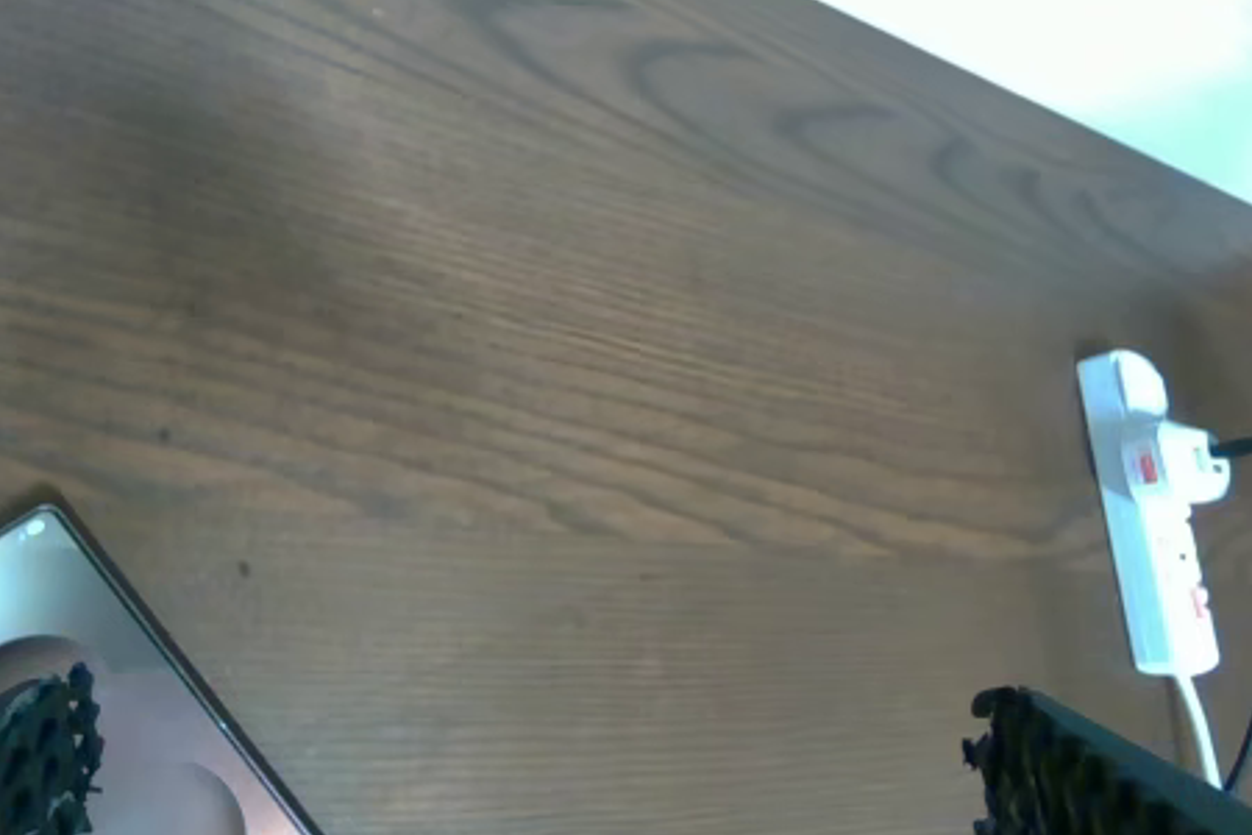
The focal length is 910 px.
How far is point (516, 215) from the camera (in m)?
0.410
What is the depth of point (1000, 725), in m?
0.095
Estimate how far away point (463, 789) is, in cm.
33.1
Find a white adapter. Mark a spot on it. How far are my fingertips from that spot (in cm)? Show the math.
Where the fingertips would meet: pixel (549, 738), depth ≈ 9.5 cm
White adapter: pixel (1158, 474), depth ≈ 53.8 cm
Ahead = object depth - fingertip depth = 53.8 - 9.5 = 44.3 cm
Right of the fingertips ≈ 36.1 cm
Down from the fingertips ≈ 0.0 cm
Straight-line distance = sqrt(ahead^2 + right^2 + down^2) = sqrt(44.3^2 + 36.1^2 + 0.0^2) = 57.1 cm
